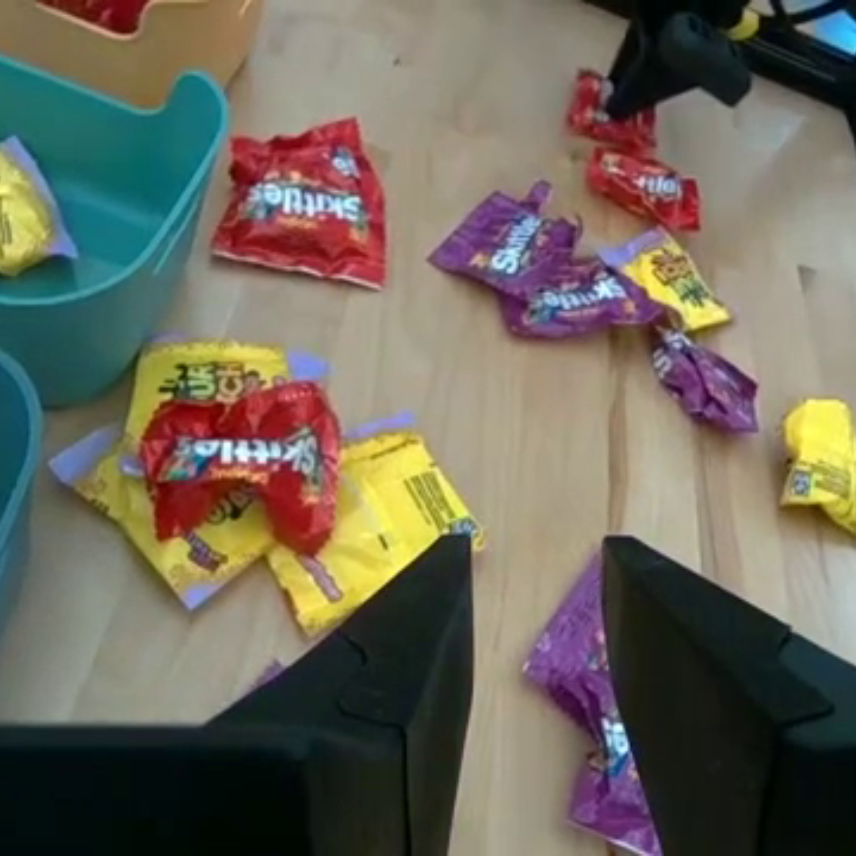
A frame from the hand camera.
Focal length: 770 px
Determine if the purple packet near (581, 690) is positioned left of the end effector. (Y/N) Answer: N
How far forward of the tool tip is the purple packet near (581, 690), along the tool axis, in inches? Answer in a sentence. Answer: Projected onto the approach axis, the distance from the fingertips to the purple packet near (581, 690) comes to 5.6 in.
